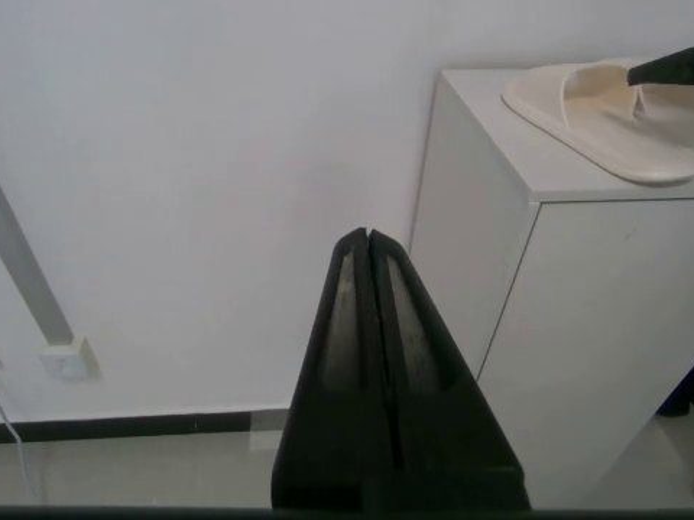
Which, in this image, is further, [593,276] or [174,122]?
[174,122]

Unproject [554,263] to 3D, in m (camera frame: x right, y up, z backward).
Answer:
(0.152, -0.003, -0.351)

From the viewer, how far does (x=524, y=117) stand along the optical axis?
416 mm

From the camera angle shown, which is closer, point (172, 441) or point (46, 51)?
point (46, 51)

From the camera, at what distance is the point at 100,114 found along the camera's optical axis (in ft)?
1.655

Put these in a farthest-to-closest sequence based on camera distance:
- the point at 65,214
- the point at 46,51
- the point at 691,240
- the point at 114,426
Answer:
1. the point at 114,426
2. the point at 65,214
3. the point at 46,51
4. the point at 691,240

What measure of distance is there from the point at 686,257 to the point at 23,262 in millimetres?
725

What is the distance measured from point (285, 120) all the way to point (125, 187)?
214 mm

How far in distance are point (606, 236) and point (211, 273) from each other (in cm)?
50.4

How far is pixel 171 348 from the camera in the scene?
76.6 cm

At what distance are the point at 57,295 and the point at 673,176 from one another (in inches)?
28.89

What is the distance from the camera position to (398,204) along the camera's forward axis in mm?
626

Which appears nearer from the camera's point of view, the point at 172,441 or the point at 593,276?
the point at 593,276

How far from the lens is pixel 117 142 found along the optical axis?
52.6 centimetres

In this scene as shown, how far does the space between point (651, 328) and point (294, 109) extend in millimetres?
411

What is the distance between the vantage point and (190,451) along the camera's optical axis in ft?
2.949

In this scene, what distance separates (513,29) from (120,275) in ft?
1.905

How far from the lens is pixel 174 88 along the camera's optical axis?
49.6cm

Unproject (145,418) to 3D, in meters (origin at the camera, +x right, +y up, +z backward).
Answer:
(-0.386, -0.302, -0.878)

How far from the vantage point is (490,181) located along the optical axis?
391mm

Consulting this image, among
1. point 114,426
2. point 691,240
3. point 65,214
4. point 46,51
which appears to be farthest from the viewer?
point 114,426

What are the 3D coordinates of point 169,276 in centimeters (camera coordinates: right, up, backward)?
(-25.4, -2.4, -66.3)

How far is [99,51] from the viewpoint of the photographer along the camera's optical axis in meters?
0.463
